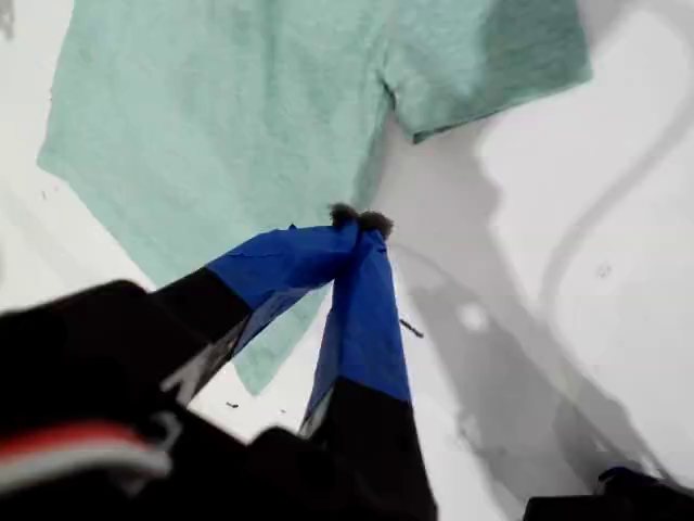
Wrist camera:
The distance of the surface at (x=43, y=22) from the surface at (x=380, y=140) is about 29.9 centimeters.
The distance of the surface at (x=596, y=137) from the surface at (x=457, y=203) is about 7.1 centimeters.
The distance of the surface at (x=258, y=66) from the surface at (x=619, y=110) is about 19.6 centimeters.
Measured from the camera, the surface at (x=596, y=137) is 24.1 centimeters away.
The surface at (x=455, y=218) sits 28.1 centimeters from the camera.
The estimated depth of the surface at (x=258, y=66) from the camera is 31.7 centimeters.
In camera coordinates, the surface at (x=619, y=110) has a depth of 23.4 centimeters.
The surface at (x=43, y=22) is at a depth of 40.9 centimeters.
